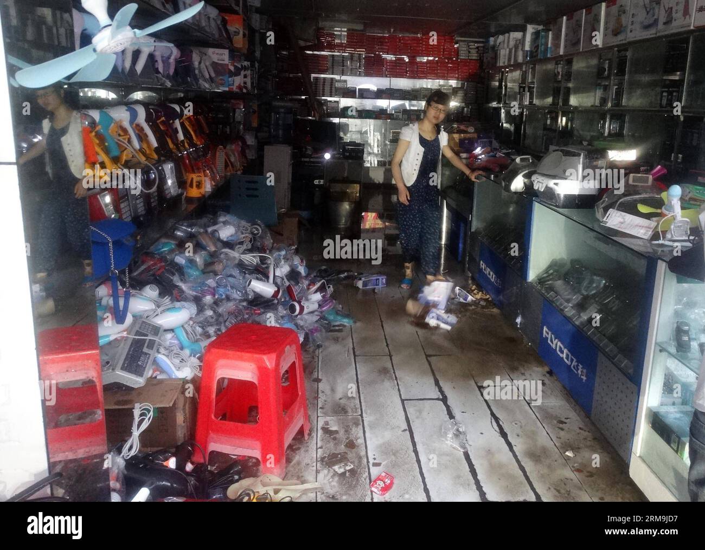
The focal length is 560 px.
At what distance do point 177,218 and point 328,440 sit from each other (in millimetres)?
1845

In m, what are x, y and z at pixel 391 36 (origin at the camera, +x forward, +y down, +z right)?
(8.32, -3.57, 0.59)

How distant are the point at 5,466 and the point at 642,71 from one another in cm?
494

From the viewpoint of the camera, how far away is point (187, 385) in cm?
260

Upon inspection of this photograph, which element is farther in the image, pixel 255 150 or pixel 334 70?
pixel 334 70

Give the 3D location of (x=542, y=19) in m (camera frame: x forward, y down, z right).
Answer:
(6.28, -2.89, 2.14)

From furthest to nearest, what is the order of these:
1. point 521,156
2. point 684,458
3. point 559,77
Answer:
point 559,77
point 521,156
point 684,458

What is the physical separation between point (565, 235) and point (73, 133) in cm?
300

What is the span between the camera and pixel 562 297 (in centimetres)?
342

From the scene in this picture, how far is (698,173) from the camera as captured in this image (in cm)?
348

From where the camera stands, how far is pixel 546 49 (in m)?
6.15

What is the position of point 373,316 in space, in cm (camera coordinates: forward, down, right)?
(443, 33, 17)

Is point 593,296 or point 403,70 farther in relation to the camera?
point 403,70

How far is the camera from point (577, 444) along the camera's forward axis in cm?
276

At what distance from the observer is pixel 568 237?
12.2ft

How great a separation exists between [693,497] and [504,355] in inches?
72.4

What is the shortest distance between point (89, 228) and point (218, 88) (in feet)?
10.4

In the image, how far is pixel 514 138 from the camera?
7180mm

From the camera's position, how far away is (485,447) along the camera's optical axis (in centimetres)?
271

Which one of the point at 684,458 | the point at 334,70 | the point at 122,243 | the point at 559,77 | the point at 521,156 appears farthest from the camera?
the point at 334,70

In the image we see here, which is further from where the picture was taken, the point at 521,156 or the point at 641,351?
the point at 521,156

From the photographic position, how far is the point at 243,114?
6.45 m

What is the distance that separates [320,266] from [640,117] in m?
3.13
